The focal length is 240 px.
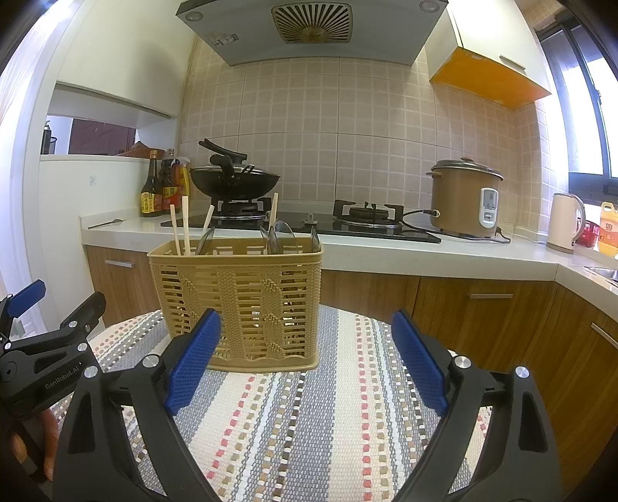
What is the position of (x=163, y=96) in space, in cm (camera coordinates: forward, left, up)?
(80.0, 69.0, 74.1)

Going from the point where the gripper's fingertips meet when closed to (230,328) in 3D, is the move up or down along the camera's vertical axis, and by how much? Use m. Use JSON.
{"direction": "down", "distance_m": 0.045}

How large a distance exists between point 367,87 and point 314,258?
1000 millimetres

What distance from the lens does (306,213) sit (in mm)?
899

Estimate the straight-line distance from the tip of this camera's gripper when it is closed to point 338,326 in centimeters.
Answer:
24.0

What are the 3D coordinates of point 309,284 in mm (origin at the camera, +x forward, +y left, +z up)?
(230, -2, -32)

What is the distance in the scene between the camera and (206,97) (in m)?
0.94

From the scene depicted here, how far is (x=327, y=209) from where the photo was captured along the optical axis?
0.99 meters

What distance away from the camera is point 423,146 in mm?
886

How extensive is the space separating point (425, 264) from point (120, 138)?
1724 millimetres

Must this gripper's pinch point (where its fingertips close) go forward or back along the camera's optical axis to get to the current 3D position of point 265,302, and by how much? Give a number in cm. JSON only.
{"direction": "forward", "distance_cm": 9.9}

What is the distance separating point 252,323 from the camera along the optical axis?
0.23 metres

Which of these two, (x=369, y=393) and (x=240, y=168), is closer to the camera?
(x=369, y=393)

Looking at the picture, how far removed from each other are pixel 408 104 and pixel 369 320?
0.97m

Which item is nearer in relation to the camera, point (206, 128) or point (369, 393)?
point (369, 393)

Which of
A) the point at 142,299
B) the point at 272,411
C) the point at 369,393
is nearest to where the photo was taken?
the point at 272,411

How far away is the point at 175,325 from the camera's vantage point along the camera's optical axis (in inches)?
9.27

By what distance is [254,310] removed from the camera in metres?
0.23

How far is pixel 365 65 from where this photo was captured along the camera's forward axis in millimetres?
821

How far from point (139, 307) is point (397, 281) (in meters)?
0.70

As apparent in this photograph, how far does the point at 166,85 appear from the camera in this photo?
787mm

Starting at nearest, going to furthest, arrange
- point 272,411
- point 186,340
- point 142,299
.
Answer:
point 186,340 < point 272,411 < point 142,299

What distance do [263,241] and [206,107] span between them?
42.06 inches

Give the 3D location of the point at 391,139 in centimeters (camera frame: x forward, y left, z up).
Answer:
(90.0, -35.9, 48.0)

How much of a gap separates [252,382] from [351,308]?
285mm

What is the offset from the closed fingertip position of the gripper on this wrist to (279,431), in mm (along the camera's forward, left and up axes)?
(43, 27, -130)

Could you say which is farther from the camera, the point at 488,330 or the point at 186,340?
the point at 488,330
